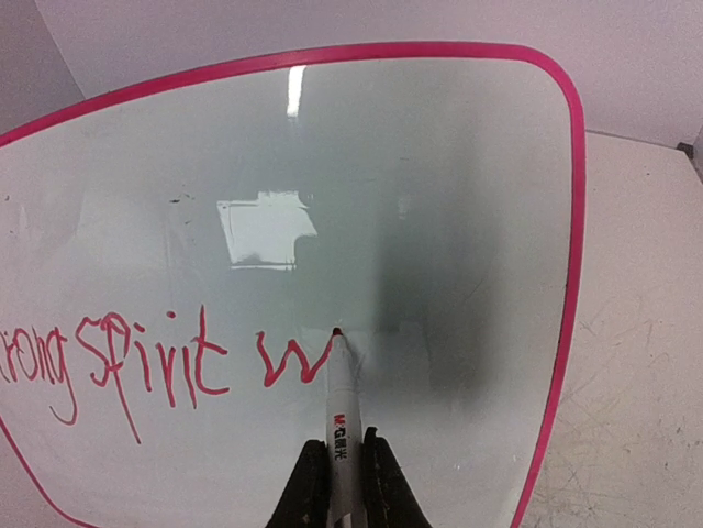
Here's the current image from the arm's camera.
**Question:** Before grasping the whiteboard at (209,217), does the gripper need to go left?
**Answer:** Yes

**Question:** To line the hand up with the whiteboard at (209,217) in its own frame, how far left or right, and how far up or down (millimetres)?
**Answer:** 52 mm left and 43 mm up

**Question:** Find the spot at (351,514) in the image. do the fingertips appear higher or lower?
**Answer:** Higher

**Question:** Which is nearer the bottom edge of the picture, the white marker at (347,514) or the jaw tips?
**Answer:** The white marker at (347,514)

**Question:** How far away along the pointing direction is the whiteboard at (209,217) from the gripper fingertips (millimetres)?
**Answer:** 67 mm

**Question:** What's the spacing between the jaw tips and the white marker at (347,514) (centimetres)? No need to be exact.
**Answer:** 3 cm

